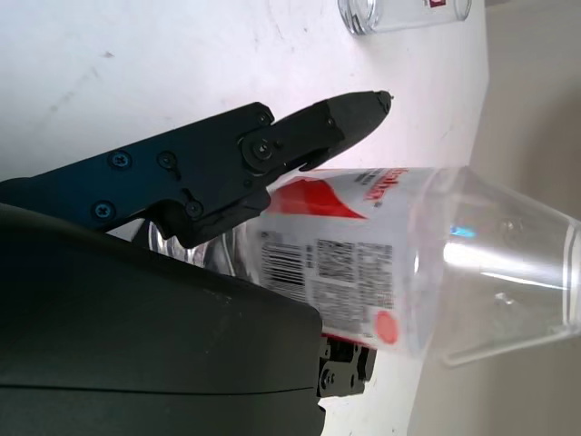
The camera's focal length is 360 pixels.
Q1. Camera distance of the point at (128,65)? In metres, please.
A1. 0.136 metres

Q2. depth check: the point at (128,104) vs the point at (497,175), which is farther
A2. the point at (497,175)

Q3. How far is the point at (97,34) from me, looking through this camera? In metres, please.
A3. 0.126 metres

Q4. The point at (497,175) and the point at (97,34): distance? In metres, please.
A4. 0.790 metres

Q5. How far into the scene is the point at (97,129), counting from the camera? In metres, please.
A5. 0.128 metres

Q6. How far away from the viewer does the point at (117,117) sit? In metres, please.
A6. 0.134 metres

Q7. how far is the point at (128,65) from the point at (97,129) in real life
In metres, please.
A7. 0.028 metres

